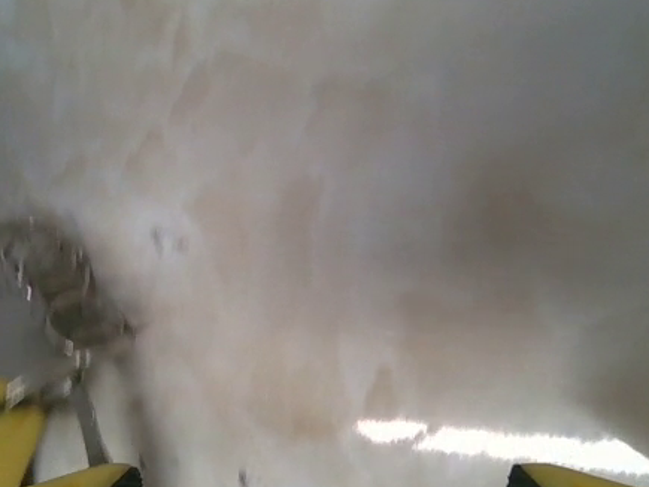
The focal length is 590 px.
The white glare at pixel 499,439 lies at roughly 4.6 in from the camera.
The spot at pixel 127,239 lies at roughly 7.0 in from the camera.
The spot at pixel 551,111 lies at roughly 4.1 in from the camera.
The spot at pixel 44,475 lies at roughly 9.2 in from the camera.
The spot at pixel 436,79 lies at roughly 4.5 in from the camera.
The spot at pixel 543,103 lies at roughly 4.1 in from the camera.
